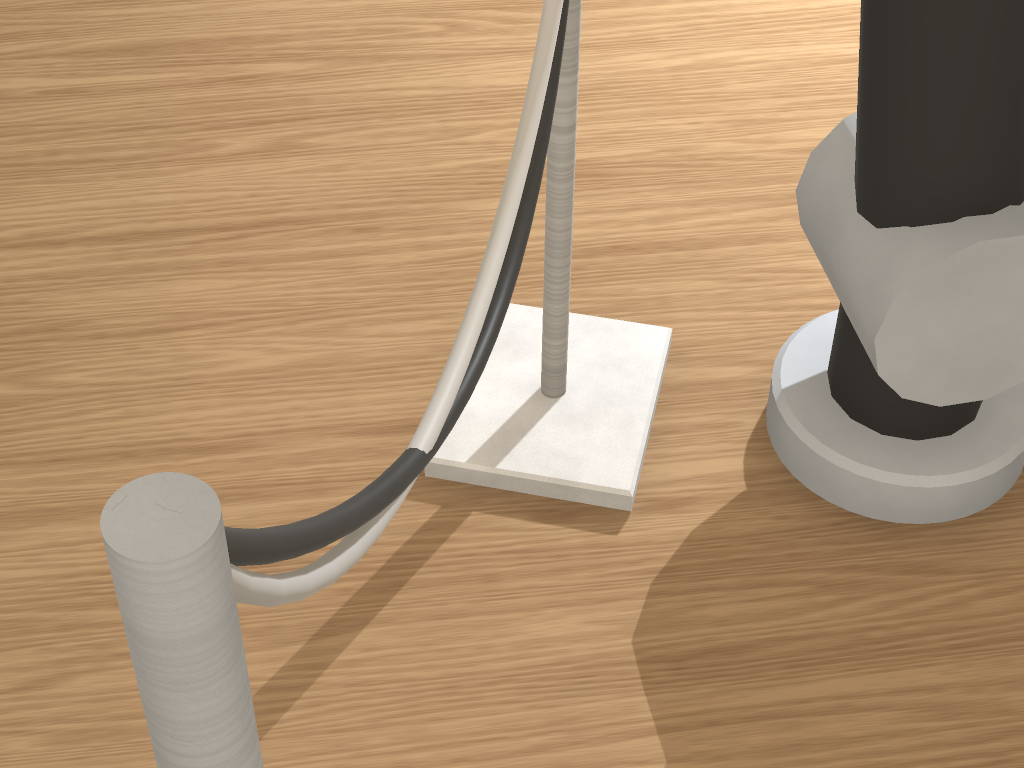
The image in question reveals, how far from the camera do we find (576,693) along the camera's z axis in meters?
0.797

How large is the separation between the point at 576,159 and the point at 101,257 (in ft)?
0.979

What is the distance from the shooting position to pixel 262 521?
2.857 feet

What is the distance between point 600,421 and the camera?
90.2 cm

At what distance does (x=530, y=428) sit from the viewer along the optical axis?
898 mm

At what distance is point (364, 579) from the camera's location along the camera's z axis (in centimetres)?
84.4

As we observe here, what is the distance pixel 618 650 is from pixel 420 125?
43.3 centimetres

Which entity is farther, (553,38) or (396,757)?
(396,757)

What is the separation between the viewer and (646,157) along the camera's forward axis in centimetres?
109.2

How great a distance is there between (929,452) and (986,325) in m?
0.091

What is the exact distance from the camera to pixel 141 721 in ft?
2.572

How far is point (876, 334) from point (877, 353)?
0.012 m

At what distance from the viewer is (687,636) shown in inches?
32.31

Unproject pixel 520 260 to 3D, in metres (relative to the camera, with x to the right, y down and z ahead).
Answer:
(0.004, -0.051, 0.719)

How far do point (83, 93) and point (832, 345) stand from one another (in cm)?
53.9

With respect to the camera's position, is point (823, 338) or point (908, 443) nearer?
point (908, 443)

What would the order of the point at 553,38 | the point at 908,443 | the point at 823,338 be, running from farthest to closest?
the point at 823,338, the point at 908,443, the point at 553,38

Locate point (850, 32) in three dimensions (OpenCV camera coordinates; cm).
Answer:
(23.4, -24.3, 119.7)

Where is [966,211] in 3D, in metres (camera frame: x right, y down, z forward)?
(0.201, -0.076, 0.765)

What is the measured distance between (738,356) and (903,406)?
0.426ft

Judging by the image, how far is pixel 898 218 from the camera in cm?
77.9

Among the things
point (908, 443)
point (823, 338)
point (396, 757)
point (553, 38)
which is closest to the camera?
point (553, 38)

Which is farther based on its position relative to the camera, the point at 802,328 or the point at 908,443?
the point at 802,328
